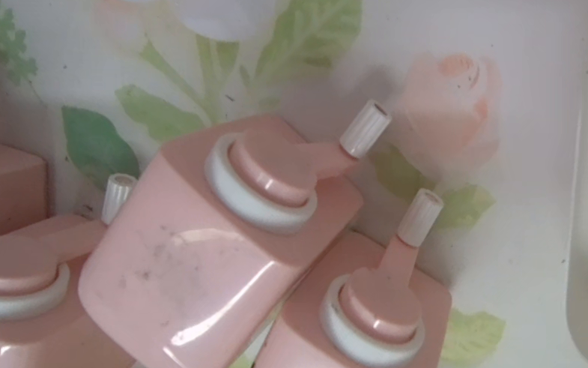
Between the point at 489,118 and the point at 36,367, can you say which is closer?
the point at 489,118

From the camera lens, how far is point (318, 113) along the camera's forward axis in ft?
0.72

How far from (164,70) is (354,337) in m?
0.15

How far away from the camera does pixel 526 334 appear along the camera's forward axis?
0.20m

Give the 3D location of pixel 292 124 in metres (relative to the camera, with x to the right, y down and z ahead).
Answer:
(0.002, -0.023, 0.225)

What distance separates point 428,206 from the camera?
7.54 inches

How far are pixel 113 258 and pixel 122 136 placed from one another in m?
0.10

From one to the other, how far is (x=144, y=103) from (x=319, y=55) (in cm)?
8.6

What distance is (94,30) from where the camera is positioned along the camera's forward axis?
25.3cm

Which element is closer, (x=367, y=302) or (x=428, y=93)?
(x=367, y=302)

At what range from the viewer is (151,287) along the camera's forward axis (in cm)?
17.0

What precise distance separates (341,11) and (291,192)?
0.08m

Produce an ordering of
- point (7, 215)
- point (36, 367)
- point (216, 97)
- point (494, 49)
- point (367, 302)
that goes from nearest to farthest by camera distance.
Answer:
point (367, 302) < point (494, 49) < point (36, 367) < point (216, 97) < point (7, 215)

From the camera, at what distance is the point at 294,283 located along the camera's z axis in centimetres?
16.3

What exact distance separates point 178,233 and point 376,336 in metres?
0.07

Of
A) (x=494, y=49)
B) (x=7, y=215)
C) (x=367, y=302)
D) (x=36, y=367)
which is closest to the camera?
(x=367, y=302)

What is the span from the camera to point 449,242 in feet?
0.68

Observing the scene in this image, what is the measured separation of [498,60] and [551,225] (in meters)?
0.07

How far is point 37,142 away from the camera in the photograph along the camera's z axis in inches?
11.18

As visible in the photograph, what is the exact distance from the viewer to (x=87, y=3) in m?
0.25

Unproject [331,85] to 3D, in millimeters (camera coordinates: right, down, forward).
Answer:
(17, -38, 213)

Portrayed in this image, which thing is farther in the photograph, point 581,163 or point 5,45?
point 5,45

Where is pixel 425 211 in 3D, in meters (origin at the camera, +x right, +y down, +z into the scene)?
(0.052, 0.010, 0.192)
